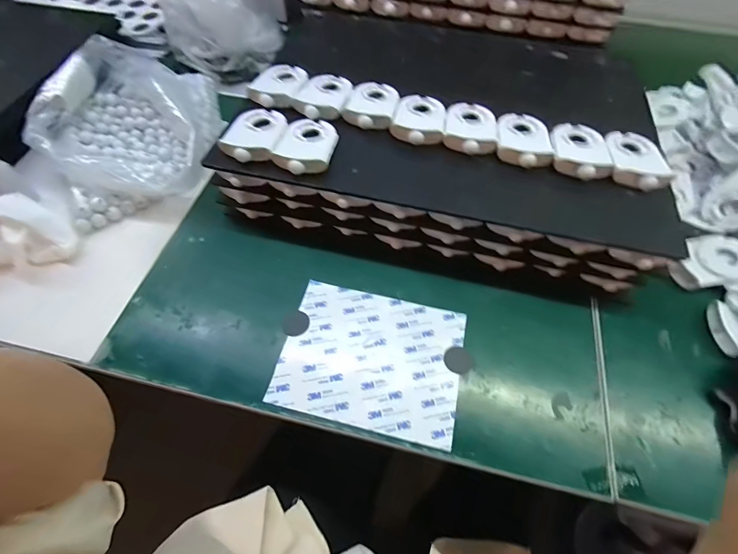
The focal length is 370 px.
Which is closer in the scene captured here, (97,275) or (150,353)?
(150,353)

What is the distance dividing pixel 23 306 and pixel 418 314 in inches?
17.02

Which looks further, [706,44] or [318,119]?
[706,44]

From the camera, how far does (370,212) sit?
1.313 ft

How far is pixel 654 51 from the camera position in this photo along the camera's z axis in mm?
1425

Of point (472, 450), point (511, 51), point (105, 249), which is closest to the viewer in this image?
point (472, 450)

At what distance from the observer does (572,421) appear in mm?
339

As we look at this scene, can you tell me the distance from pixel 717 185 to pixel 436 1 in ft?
1.534

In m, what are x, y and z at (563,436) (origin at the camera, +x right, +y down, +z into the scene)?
(0.176, 0.144, 0.333)

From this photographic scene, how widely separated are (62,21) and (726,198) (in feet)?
3.345

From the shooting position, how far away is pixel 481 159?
1.340ft

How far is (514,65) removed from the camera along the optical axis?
1.703ft

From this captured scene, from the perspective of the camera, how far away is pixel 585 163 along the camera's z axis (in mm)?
379

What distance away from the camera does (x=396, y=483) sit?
55.9 centimetres

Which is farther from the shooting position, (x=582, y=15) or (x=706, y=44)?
(x=706, y=44)

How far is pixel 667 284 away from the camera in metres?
0.421

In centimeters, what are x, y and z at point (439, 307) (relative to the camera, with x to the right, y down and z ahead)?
(7.7, 3.3, 40.4)

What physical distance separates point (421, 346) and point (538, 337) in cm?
12.2

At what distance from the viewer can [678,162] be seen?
479 mm

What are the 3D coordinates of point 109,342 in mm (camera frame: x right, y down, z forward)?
(-258, 65, 367)

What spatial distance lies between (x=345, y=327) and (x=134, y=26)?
72.7cm

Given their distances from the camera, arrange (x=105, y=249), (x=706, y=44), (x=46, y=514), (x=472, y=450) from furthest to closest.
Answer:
(x=706, y=44)
(x=105, y=249)
(x=472, y=450)
(x=46, y=514)
